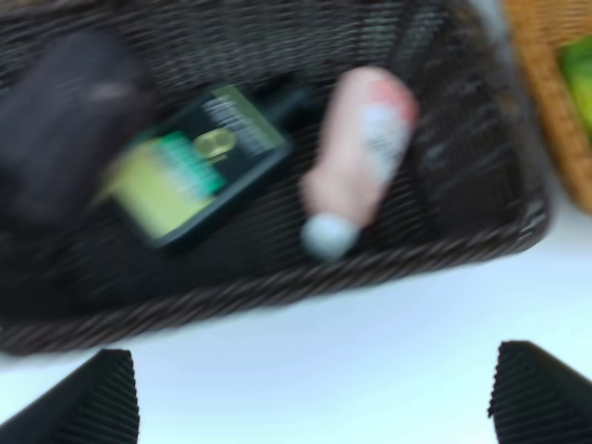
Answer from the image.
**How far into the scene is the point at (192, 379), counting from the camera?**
It's roughly 35.5 centimetres from the lens.

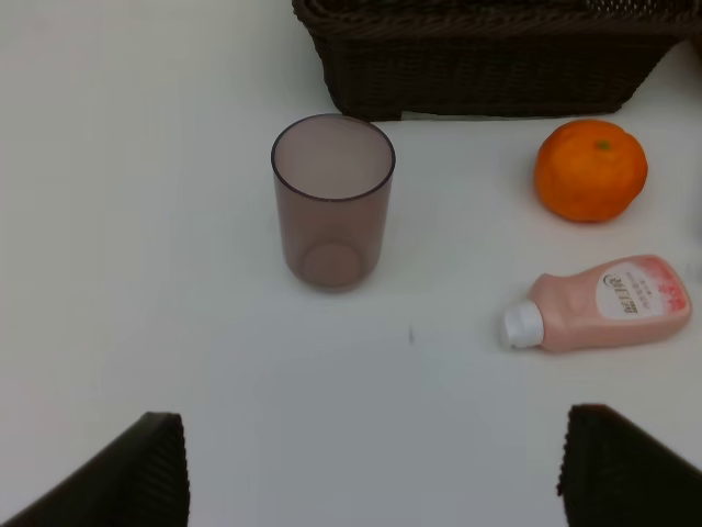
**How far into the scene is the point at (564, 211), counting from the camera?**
It's roughly 47.5 centimetres from the lens.

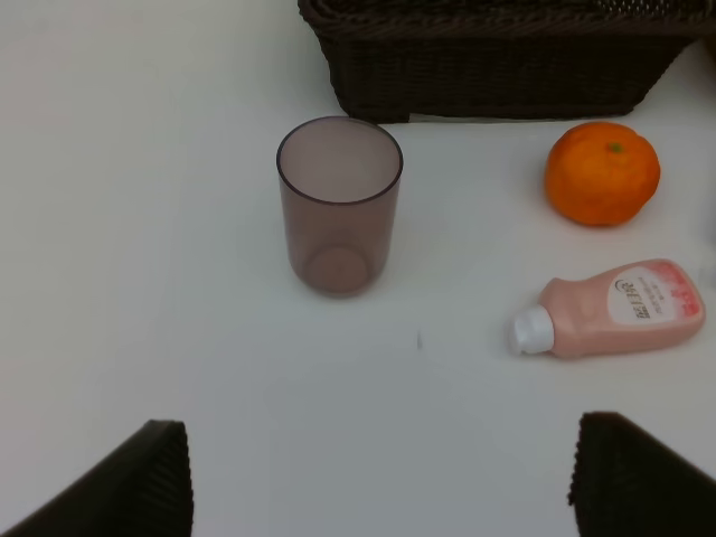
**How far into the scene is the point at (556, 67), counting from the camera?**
It's roughly 49.5 centimetres from the lens.

